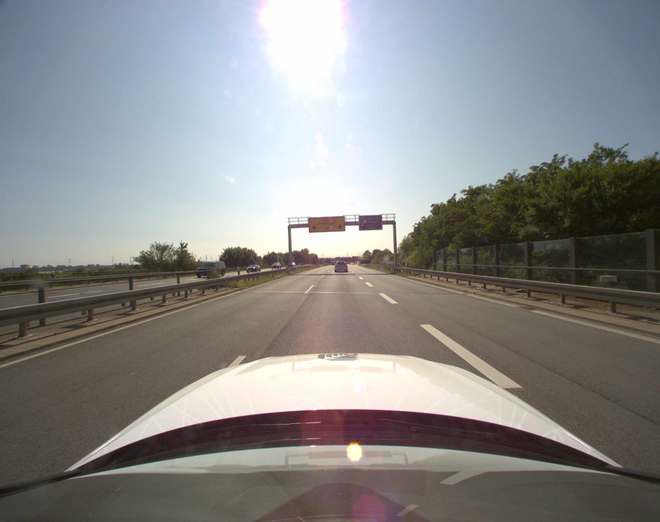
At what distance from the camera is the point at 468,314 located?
680 centimetres

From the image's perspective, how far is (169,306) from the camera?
27.7 ft

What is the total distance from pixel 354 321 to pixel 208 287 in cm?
1019

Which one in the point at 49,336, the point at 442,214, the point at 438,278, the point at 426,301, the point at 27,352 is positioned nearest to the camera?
the point at 27,352

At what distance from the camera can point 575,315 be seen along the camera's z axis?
20.9 ft

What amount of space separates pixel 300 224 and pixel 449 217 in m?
21.3

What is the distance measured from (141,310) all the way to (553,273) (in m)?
25.1

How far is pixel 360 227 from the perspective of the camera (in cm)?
3541

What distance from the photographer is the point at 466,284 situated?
13.7 meters

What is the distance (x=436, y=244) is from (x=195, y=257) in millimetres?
38962

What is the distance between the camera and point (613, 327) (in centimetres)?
531

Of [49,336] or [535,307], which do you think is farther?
[535,307]

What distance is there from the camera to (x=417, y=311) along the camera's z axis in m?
7.18

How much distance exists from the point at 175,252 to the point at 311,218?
21750 mm

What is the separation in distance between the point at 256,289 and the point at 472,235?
22105 mm

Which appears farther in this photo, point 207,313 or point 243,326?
point 207,313

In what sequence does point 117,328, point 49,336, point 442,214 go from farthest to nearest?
point 442,214 → point 117,328 → point 49,336

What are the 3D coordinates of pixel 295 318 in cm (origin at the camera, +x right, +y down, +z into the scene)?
(-103, 156, 658)

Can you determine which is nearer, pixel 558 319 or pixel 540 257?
pixel 558 319

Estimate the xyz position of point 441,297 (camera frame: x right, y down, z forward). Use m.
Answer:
(4.29, 1.51, 9.90)

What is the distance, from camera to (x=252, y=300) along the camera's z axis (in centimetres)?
997

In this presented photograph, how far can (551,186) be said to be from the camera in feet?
59.8

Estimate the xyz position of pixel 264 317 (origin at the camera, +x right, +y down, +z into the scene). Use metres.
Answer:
(-1.96, 1.59, 6.88)
